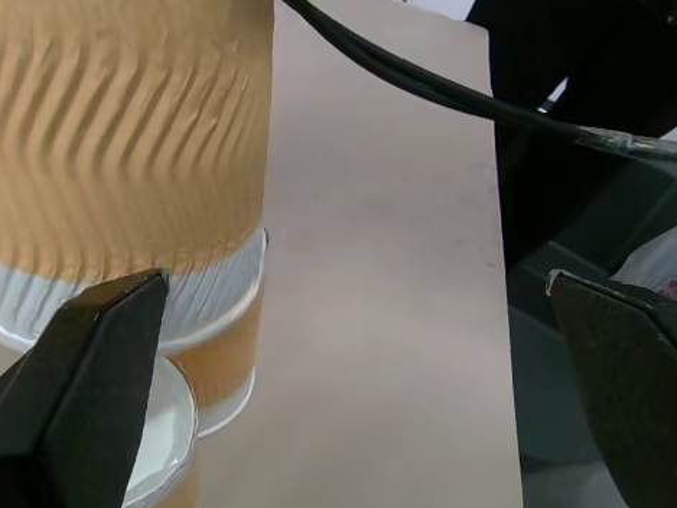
Say whether the spot at pixel (156, 23) sits closer to the lens than the spot at pixel (253, 186) does. Answer: yes
Which is nearer in depth, the spot at pixel (363, 316) or the spot at pixel (58, 169)? Answer: I'd say the spot at pixel (58, 169).
What's the length of the vector from the spot at pixel (363, 316) to the spot at pixel (117, 106)? A rough figure will do. Answer: Around 0.22m.
Range to the spot at pixel (184, 184)? A rough figure will do. Answer: Around 0.11m.
